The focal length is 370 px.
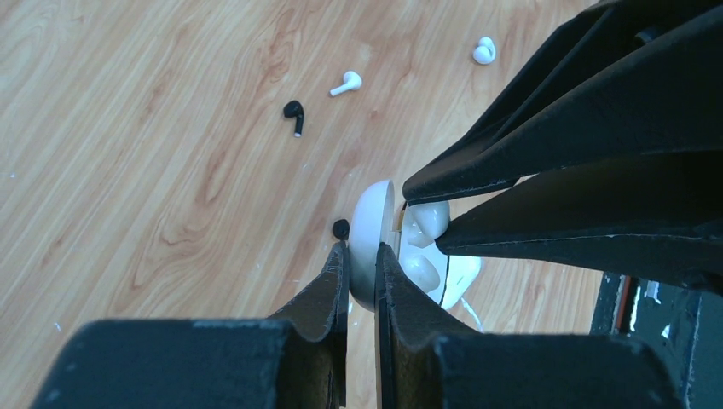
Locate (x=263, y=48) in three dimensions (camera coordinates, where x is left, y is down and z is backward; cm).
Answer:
(9.9, -15.1, -34.6)

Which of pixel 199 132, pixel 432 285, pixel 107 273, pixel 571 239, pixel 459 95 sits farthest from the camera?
pixel 459 95

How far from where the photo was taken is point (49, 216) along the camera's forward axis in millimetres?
287

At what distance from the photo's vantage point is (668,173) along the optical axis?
0.264ft

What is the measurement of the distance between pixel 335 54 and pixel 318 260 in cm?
19.9

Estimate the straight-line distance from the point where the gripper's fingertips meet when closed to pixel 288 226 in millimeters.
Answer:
177

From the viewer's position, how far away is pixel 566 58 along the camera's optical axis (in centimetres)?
9.9

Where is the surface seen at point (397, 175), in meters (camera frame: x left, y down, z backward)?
(-0.027, -0.029, -0.339)

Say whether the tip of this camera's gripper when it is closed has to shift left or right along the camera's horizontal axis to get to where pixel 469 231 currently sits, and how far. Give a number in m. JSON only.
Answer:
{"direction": "right", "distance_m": 0.035}

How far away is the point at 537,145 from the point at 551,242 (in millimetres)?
30

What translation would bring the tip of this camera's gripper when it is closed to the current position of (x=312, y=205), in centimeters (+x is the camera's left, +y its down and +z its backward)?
(4.7, -1.9, -17.1)

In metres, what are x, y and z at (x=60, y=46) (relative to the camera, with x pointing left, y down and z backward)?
(0.268, -0.141, -0.317)

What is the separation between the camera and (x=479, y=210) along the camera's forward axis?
0.414ft

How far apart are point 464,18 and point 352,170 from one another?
0.211m

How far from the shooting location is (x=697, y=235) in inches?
2.77

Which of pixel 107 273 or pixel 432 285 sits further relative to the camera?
pixel 107 273

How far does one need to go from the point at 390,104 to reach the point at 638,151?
0.300m

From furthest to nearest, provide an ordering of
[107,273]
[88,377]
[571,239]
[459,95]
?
[459,95], [107,273], [571,239], [88,377]

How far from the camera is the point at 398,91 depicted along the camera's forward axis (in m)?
0.357

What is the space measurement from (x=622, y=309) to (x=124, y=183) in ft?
1.508

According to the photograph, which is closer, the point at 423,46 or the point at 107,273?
the point at 107,273

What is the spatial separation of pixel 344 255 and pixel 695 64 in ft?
0.325

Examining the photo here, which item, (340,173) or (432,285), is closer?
(432,285)

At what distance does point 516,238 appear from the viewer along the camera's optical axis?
10.7 cm

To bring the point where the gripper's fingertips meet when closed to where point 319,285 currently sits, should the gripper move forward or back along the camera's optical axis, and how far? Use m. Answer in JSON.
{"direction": "back", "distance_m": 0.051}

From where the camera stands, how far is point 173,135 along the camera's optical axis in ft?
1.034

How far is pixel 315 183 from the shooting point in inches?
12.81
